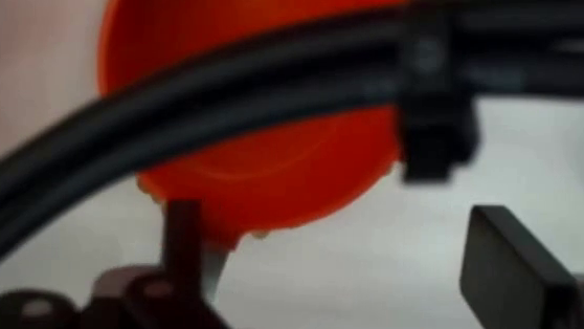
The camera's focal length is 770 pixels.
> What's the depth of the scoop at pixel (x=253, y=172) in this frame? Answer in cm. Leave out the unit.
20.1
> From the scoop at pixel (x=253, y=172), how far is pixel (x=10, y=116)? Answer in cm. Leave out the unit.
6.3
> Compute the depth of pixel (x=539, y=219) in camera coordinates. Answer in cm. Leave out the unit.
21.8
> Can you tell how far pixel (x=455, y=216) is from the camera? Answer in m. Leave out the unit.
0.228
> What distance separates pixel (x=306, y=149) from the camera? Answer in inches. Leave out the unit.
8.0
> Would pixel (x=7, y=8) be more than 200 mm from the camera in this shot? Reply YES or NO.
NO
